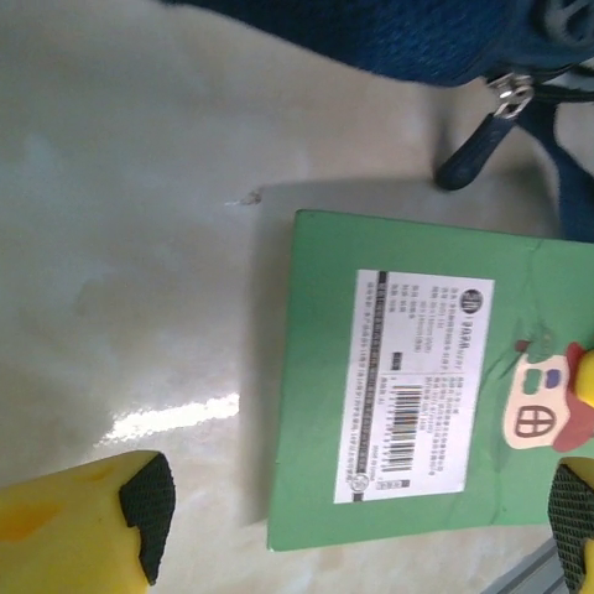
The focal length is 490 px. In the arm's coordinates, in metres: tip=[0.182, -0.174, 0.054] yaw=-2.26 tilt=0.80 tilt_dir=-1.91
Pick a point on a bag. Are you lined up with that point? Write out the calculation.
Bag: pixel (545, 55)
Where the gripper would land if lowered vertically: (240, 407)
Offset right in the image: about 0.067 m
Offset up in the image: about 0.089 m
Image right, in the arm's axes = (cos(yaw), sin(yaw)) = (cos(-2.26), sin(-2.26)) = (-0.636, -0.772)
Image up, in the arm's axes = (-sin(yaw), cos(yaw)) = (0.772, -0.636)
Move = offset right * image right + offset up * image up = 0.067 * (-0.636, -0.772) + 0.089 * (0.772, -0.636) = (0.026, -0.108) m
Goal = tip + move = (0.182, -0.174) + (0.026, -0.108) = (0.208, -0.282) m
Distance to move = sqrt(0.026^2 + (-0.108)^2) = 0.111 m
Lined up (within 0.02 m)? 0.111 >= 0.02, so no
